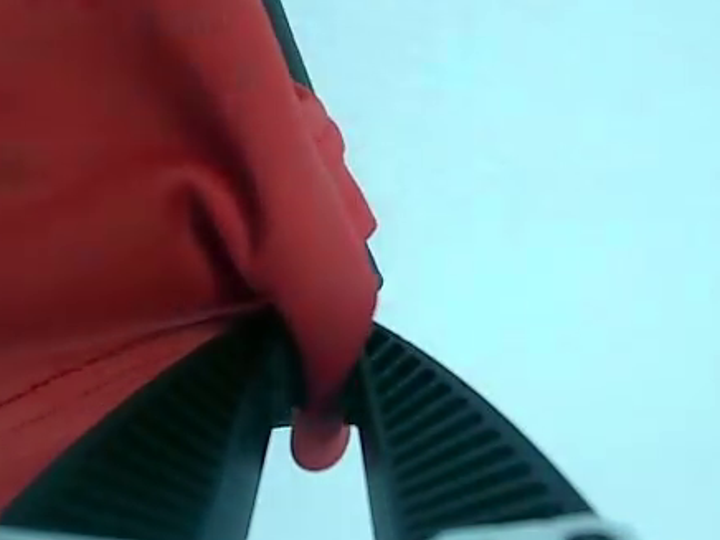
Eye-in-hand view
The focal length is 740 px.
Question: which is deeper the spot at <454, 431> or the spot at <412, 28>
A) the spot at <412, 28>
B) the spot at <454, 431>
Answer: A)

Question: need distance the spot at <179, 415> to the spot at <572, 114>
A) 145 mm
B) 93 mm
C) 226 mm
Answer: A)

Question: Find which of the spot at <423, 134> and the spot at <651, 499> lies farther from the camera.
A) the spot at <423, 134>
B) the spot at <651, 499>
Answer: B)

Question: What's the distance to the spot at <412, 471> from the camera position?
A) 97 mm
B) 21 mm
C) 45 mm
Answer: A)

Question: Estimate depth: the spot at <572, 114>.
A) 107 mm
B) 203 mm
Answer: B)

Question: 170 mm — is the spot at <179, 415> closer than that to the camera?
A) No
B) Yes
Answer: B)

